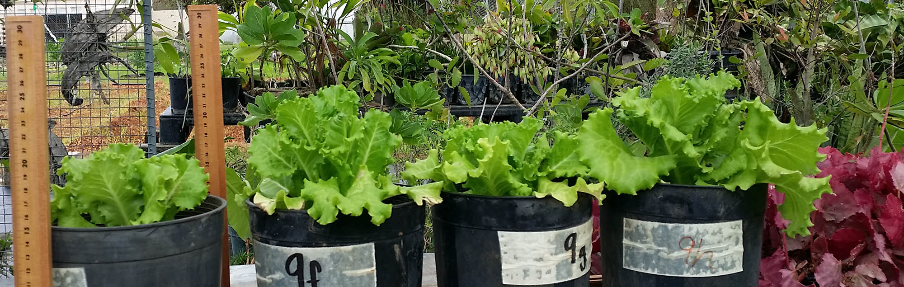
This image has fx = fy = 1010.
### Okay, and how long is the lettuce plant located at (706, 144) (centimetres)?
22.6 centimeters

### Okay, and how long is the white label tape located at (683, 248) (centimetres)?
11.0 centimeters

